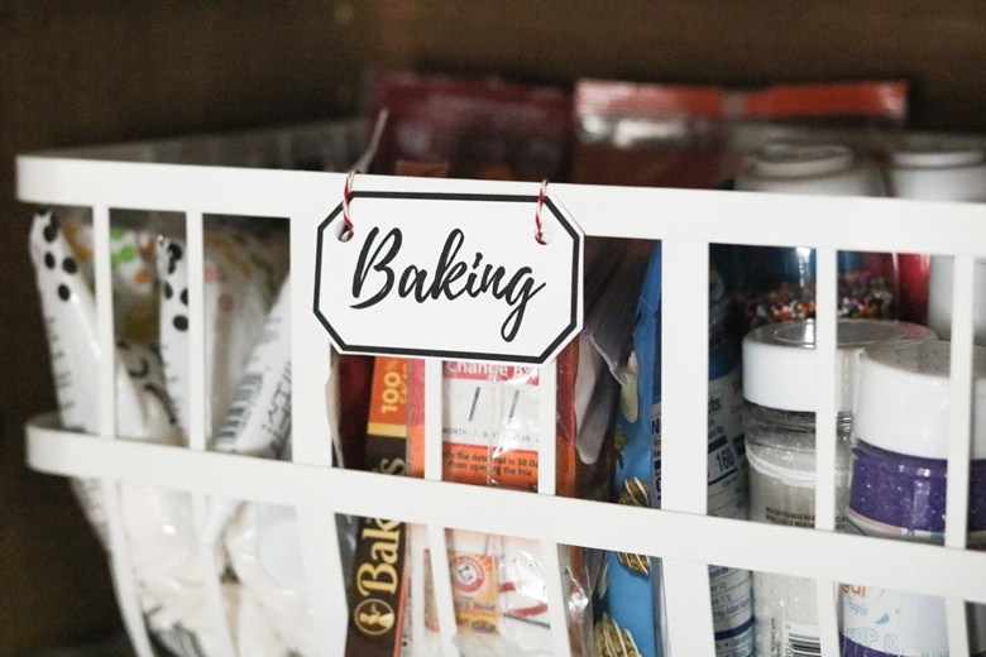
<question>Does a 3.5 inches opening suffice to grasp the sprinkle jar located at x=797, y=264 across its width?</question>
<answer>yep</answer>
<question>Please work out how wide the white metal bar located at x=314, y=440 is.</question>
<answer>about 0.7 inches</answer>
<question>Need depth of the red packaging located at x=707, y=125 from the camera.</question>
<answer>about 33.0 inches</answer>
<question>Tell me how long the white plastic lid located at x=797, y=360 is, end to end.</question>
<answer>about 2.6 inches</answer>
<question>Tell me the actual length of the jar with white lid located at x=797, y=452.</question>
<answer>about 4.6 inches</answer>
